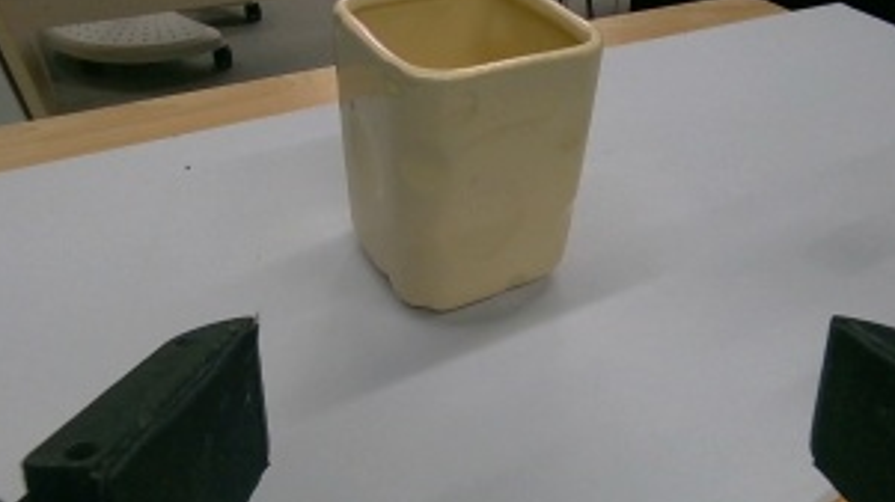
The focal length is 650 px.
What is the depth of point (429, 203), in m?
0.232
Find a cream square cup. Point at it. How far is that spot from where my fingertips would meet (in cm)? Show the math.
Where the fingertips would meet: pixel (525, 352), depth ≈ 11.4 cm
Cream square cup: pixel (432, 197), depth ≈ 23.0 cm
Forward = object depth - fingertip depth = 23.0 - 11.4 = 11.6 cm
Right of the fingertips ≈ -2.3 cm
Down from the fingertips ≈ -4.7 cm
Straight-line distance = √(forward² + right² + down²) = √(11.6² + (-2.3)² + (-4.7)²) = 12.7 cm
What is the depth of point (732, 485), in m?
0.224
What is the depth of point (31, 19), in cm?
115.0
